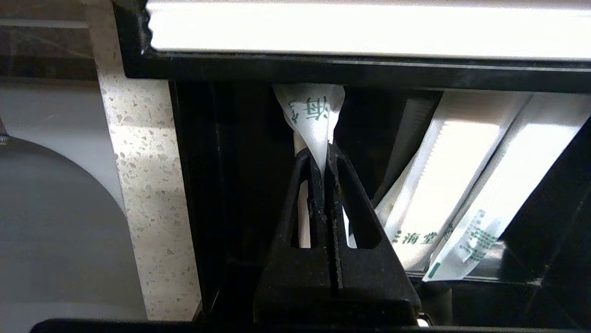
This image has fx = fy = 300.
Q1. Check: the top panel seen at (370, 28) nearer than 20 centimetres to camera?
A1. Yes

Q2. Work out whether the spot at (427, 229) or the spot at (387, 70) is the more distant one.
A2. The spot at (427, 229)

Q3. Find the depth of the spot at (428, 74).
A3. ~8.6 centimetres

